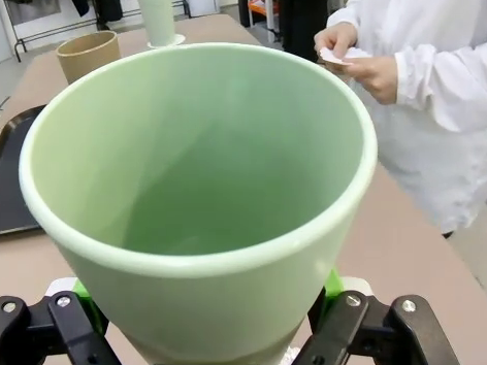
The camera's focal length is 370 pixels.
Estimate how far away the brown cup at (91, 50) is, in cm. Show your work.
True size ≈ 8.3 cm
Edges: (60, 66), (117, 38)
Size in the image = √((117 − 60)² + (66 − 38)²) = 64 px
Distance from the camera = focal length × true size / size in the image = 370 × 8.3 / 64 = 48.0 cm
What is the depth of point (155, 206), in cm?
13.8
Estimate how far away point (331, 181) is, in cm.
10.0
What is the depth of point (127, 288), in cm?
6.2
